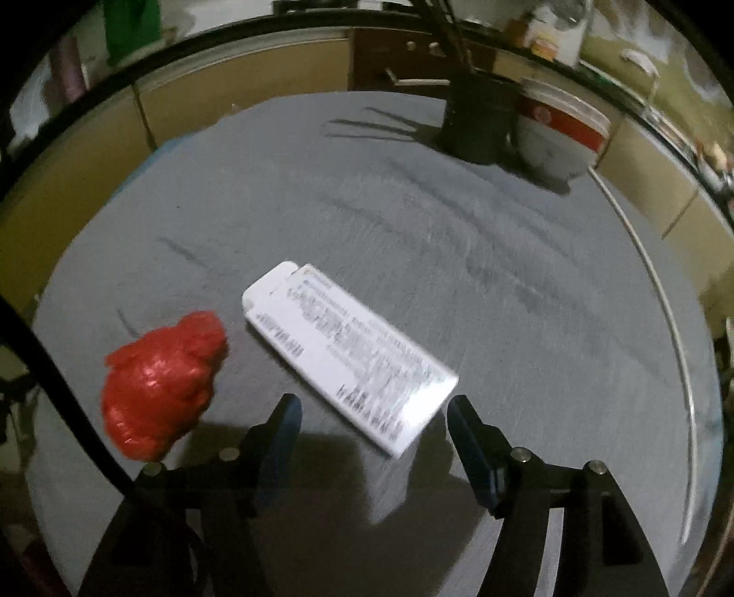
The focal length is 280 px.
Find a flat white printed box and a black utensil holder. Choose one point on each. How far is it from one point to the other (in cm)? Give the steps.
Flat white printed box: at (351, 358), depth ≈ 12.7 cm
Black utensil holder: at (477, 120), depth ≈ 21.1 cm
Difference in the image plane ≈ 24.5 cm
Depth difference = 21.1 - 12.7 = 8.4 cm
Straight-line distance = √(difference in the image plane² + depth difference²) = √(24.5² + 8.4²) = 25.9 cm
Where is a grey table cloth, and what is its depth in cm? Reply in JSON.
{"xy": [505, 299], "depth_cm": 16.7}
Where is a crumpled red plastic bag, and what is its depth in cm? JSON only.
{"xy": [158, 384], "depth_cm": 8.5}
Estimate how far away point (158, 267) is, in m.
0.166
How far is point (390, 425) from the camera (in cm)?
11.4
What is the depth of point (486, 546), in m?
0.098
